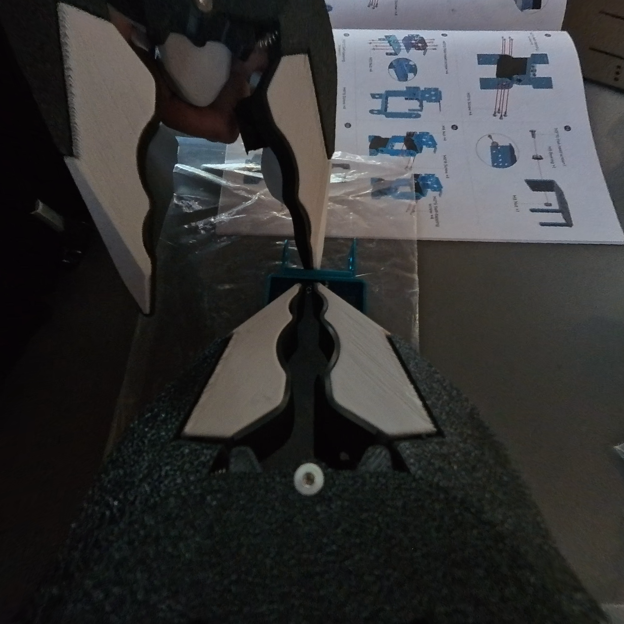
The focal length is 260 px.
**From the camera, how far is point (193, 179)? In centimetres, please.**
Roughly 19.5 cm.

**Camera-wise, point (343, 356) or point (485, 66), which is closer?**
That would be point (343, 356).

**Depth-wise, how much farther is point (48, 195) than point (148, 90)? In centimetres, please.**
Approximately 6.1 cm.

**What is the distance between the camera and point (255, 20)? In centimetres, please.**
The depth is 9.8 cm.

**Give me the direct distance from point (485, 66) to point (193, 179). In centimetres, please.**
Estimated: 26.2 cm.

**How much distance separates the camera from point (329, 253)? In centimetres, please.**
That's 18.1 cm.

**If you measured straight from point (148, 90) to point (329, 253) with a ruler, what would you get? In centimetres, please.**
~11.9 cm

